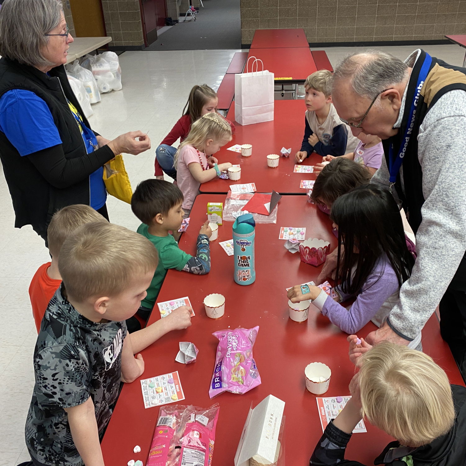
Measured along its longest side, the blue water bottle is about 0.7 feet.
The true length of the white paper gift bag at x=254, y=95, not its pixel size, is 1.2 feet.
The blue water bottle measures 0.2 feet across.
